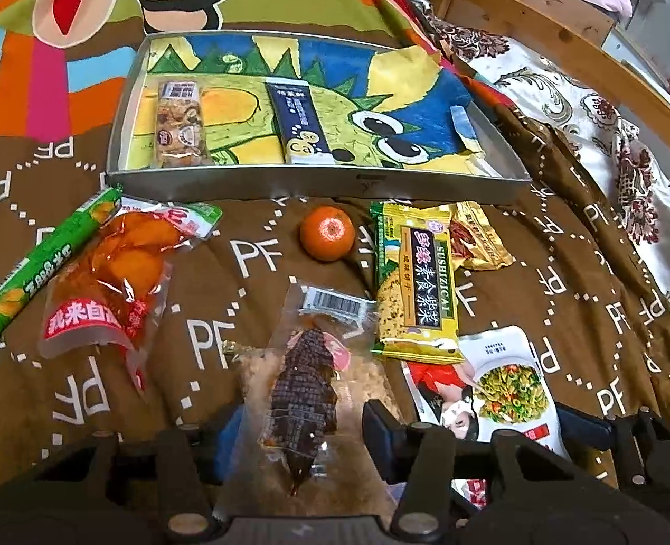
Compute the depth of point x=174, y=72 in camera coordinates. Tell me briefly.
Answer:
It's about 35.9 cm away.
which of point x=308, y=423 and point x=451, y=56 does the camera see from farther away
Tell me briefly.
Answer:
Looks like point x=451, y=56.
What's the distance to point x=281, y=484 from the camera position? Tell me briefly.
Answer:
Maybe 12.1 cm.
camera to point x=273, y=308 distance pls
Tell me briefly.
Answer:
Depth: 21.3 cm.
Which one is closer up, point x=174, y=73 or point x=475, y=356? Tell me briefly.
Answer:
Point x=475, y=356, I think.
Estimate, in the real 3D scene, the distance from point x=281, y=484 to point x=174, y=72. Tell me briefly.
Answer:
The distance is about 40.8 cm.
